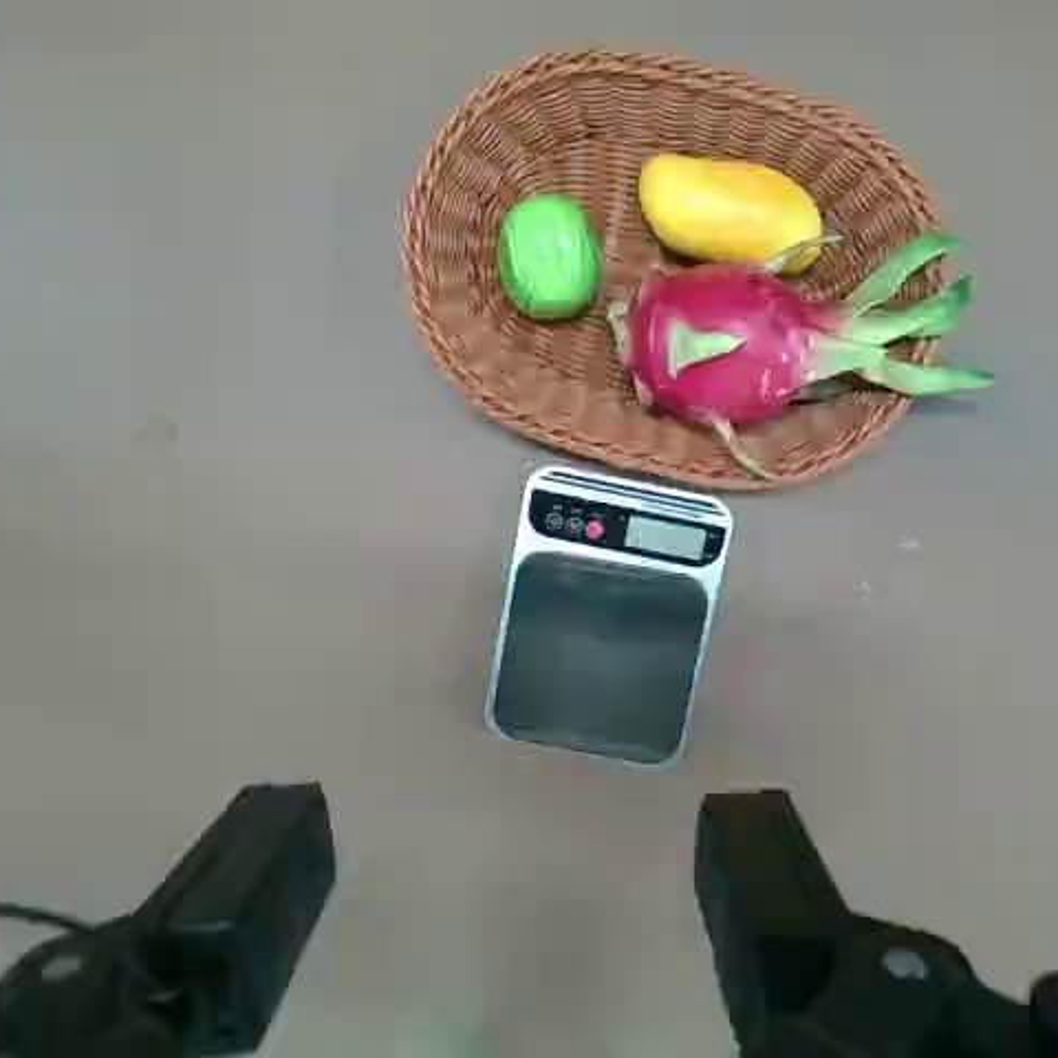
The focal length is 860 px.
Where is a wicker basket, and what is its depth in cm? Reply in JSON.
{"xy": [457, 333], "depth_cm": 57.2}
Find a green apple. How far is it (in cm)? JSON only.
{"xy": [547, 256], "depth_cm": 52.0}
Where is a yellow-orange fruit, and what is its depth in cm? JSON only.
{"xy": [730, 206], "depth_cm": 52.4}
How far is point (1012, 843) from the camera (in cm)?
64.8
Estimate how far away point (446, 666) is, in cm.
64.4
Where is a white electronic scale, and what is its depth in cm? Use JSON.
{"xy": [602, 629], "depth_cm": 61.2}
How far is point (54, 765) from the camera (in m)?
0.669
